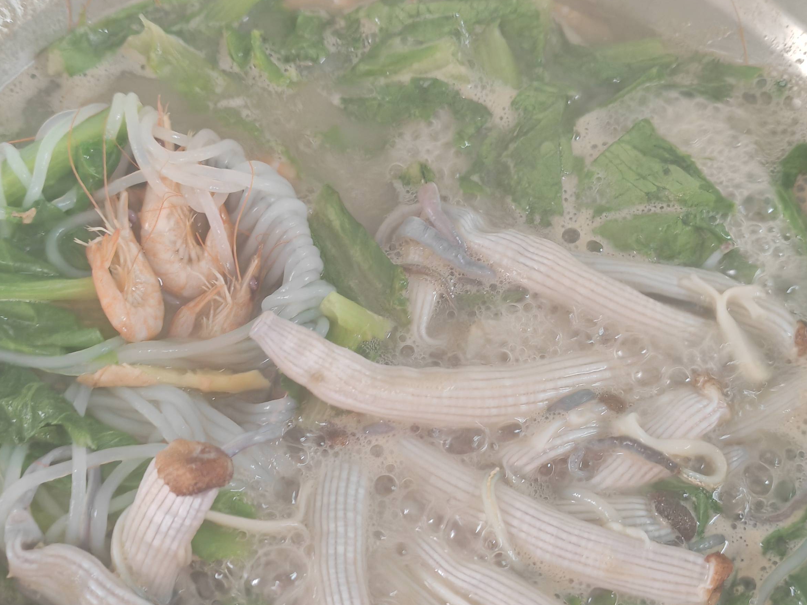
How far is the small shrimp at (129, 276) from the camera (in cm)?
30.6
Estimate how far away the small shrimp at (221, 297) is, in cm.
30.8
